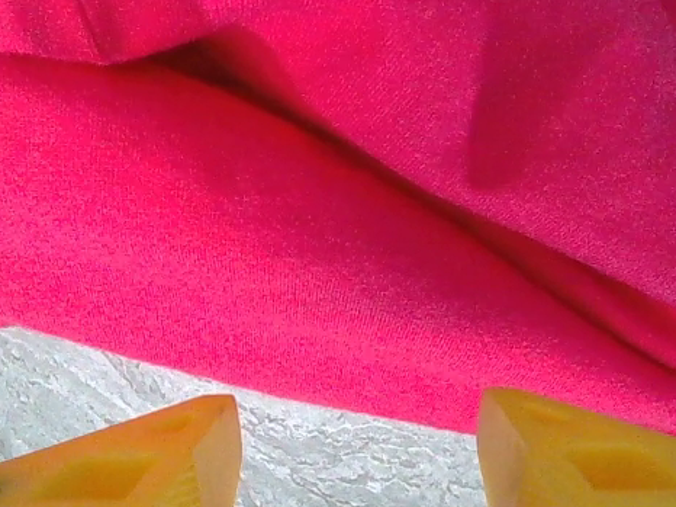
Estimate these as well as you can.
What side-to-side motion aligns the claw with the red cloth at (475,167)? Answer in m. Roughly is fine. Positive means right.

0.02

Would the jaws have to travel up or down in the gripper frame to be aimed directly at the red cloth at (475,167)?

up

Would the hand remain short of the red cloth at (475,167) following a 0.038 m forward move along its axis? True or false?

False

